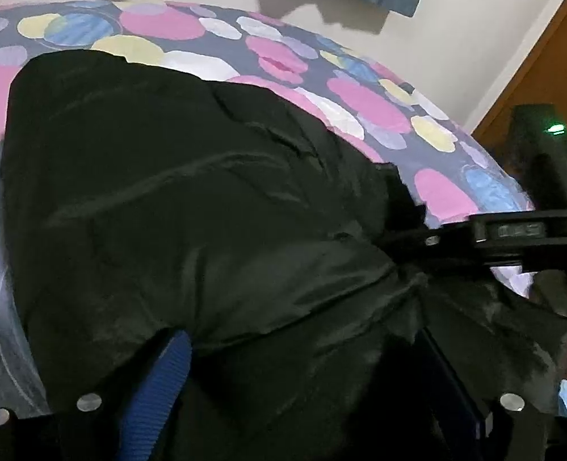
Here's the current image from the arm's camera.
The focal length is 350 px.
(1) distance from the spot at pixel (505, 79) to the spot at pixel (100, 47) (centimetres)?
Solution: Between the spot at pixel (505, 79) and the spot at pixel (100, 47), the distance is 227.5cm.
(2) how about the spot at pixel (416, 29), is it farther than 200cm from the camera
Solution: No
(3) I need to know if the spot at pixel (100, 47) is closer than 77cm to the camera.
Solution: Yes
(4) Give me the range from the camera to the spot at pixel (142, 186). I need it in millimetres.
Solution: The spot at pixel (142, 186) appears at a camera distance of 132mm.
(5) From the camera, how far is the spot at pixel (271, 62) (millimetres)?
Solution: The spot at pixel (271, 62) is at a depth of 510mm.
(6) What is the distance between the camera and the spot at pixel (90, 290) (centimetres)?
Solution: The range from the camera to the spot at pixel (90, 290) is 10.5cm.
